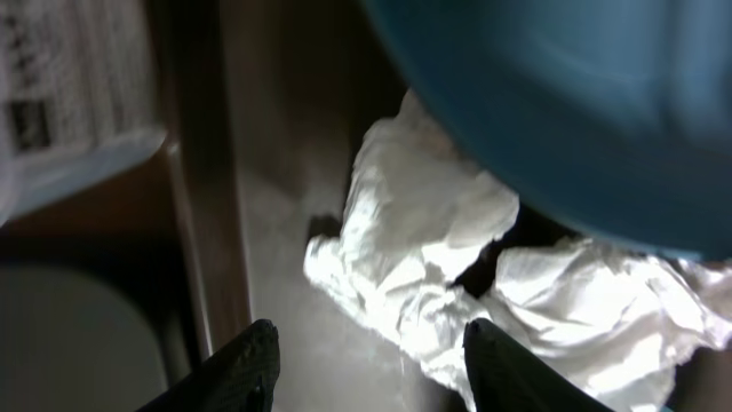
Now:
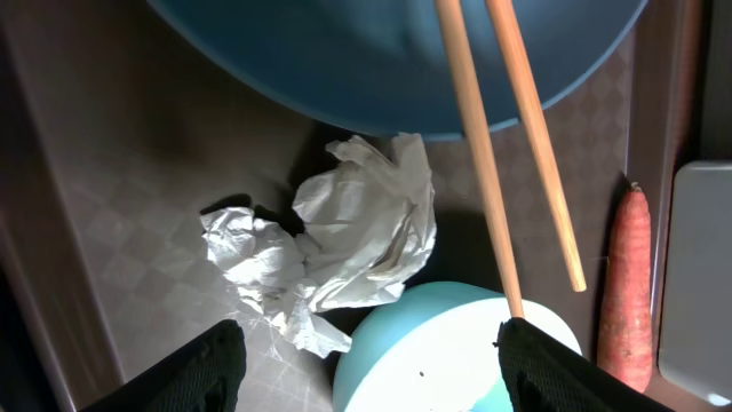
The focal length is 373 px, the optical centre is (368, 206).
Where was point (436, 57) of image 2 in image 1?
[687, 122]
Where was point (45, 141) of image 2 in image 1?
[237, 160]
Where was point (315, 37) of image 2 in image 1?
[535, 82]
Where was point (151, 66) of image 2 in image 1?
[348, 97]
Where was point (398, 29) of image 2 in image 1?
[643, 79]
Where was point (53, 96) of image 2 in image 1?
[252, 118]
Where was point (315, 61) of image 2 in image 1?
[533, 115]
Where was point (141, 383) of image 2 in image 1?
on the gripper
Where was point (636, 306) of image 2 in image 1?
out of view
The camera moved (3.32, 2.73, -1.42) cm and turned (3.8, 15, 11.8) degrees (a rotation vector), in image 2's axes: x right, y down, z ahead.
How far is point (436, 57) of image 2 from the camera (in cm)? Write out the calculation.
Same point in image 1: (687, 122)
Lens distortion: small
With the camera's turn undone = (687, 122) rotated by (-3.8, -15, -11.8) degrees = (527, 115)
Disparity in x = 527 - 436 = 91 px
Pixels from centre = 527 - 368 = 159 px
Depth = (focal length × move right - pixels from centre × move ahead) / disparity = (373 × 3.32 - 159 × (-1.42)) / 91 = (1238.36 - (-225.78)) / 91 = 1464.14 / 91 = 16.1 cm
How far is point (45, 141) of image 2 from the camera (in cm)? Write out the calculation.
Same point in image 1: (237, 160)
Lens distortion: small
With the camera's turn undone = (237, 160) rotated by (-3.8, -15, -11.8) degrees = (109, 223)
Disparity in y = 223 - 141 = 82 px
Pixels from centre = 223 - 206 = 17 px
Depth = (focal length × move down - pixels from centre × move ahead) / disparity = (373 × 2.73 - 17 × (-1.42)) / 82 = (1018.29 - (-24.14)) / 82 = 1042.43 / 82 = 12.7 cm
